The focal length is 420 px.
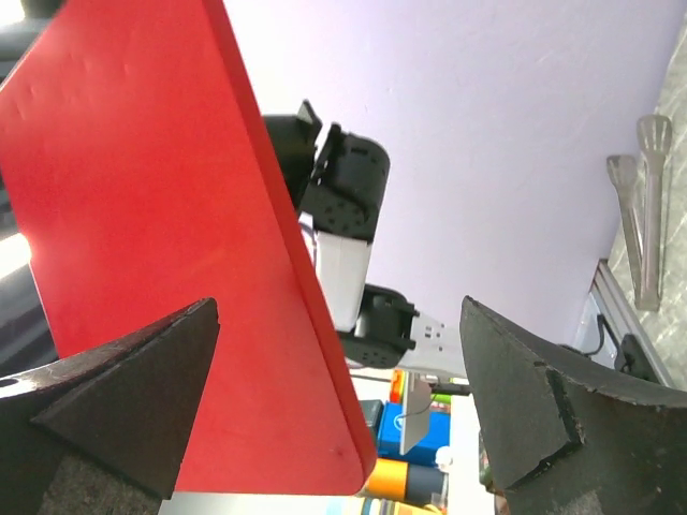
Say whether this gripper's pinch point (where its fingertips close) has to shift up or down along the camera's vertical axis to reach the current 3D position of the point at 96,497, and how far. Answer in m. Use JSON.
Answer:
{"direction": "down", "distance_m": 0.029}

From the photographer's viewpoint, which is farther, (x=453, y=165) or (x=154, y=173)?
(x=453, y=165)

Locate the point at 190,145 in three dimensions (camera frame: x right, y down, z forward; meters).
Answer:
(-0.068, -0.046, 0.178)

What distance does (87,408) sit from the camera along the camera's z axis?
7.7 cm

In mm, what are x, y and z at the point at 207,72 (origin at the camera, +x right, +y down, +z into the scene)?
(-57, -72, 165)

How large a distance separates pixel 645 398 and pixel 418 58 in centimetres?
72.7

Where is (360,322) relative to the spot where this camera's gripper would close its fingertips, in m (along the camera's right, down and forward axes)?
(0.016, 0.068, 0.394)

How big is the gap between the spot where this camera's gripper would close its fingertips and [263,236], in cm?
4.6

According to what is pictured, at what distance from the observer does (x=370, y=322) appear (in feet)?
1.785

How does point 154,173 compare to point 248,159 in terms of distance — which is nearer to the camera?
point 248,159

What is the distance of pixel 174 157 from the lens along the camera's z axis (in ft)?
0.603

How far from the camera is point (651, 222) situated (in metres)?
0.605

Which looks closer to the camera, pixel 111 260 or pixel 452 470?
pixel 111 260

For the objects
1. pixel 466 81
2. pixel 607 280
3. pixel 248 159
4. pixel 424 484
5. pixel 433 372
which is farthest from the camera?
pixel 424 484

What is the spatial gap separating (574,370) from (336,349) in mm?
112

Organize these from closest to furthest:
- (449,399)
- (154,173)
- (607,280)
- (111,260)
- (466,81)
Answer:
(154,173) < (111,260) < (466,81) < (607,280) < (449,399)

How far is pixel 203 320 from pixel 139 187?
0.100 metres

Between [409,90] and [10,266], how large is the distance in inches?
74.50

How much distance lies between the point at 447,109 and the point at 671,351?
0.484 metres

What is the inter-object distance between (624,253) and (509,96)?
1.069ft

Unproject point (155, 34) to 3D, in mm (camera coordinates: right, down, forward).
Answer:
(-81, -91, 172)

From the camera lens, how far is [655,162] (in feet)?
2.004

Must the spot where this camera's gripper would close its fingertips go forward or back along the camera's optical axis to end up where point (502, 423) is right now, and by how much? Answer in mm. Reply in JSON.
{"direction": "back", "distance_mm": 45}

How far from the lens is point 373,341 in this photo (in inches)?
20.87

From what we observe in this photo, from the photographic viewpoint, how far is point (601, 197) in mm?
728

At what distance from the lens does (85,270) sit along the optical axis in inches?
9.44

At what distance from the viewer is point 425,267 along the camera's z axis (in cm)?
88.3
